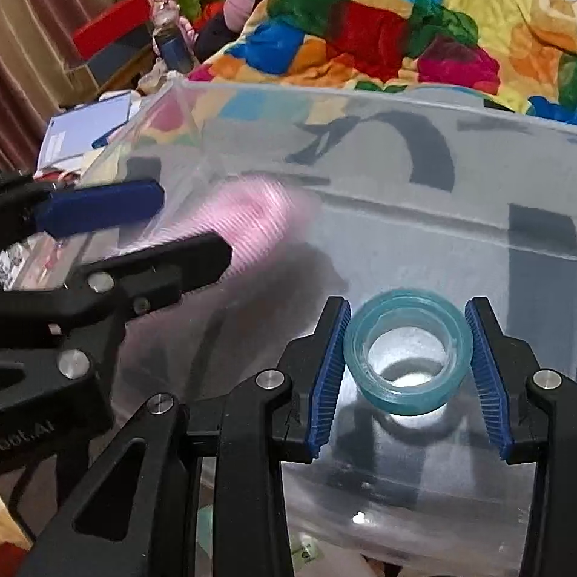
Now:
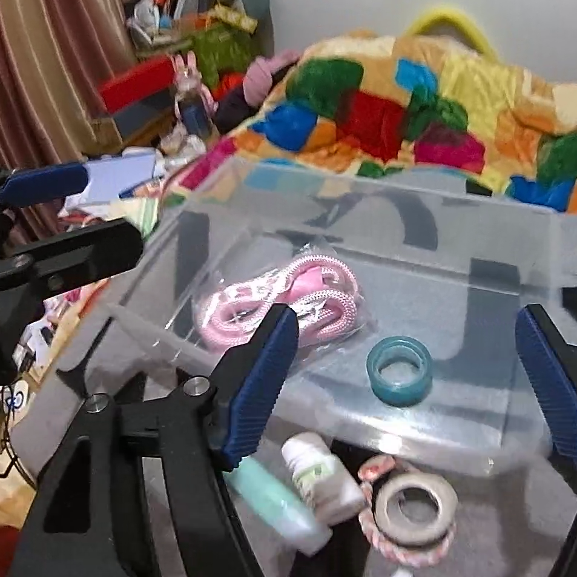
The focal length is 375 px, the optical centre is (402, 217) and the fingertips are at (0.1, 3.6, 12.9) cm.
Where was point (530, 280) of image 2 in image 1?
out of view
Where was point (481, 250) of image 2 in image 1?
[519, 193]
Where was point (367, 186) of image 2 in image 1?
[365, 106]
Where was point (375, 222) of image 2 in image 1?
[373, 155]
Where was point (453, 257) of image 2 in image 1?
[481, 202]
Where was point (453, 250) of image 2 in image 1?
[477, 191]
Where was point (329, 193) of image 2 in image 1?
[318, 119]
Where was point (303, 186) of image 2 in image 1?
[288, 113]
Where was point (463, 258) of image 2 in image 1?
[497, 205]
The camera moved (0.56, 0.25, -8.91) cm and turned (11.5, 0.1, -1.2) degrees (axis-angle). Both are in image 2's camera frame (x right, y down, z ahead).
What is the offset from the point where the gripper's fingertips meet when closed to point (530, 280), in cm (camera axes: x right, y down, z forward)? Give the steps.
Match in image 1: out of view, so can't triangulate
Depth by eye ~ 27.0 cm
Right of the camera ~ 9.7 cm
Down from the camera ~ 4.8 cm
Offset = (right, down, depth) - fingertips = (9.7, 4.8, 27.0) - (0.1, 3.6, 12.9) = (9.6, 1.2, 14.1) cm
Between the fingers? no
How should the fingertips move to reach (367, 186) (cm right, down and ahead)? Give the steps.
Match in image 1: (365, 106)
Lens distortion: small
Without the rotation = (365, 106) rotated by (-11.5, -0.1, 1.2) degrees = (367, 184)
Shift in y = 184 - 186 = -2 px, too small to triangulate
Depth by eye ~ 25.8 cm
Right of the camera = (x - centre x) * depth / focal length = (367 - 402) * 25.8 / 375 = -2.4 cm
Down from the camera = (y - centre y) * depth / focal length = (186 - 217) * 25.8 / 375 = -2.1 cm
Offset = (right, down, depth) - fingertips = (-2.4, -2.1, 25.8) - (0.1, 3.6, 12.9) = (-2.5, -5.7, 12.9) cm
Between the fingers? no
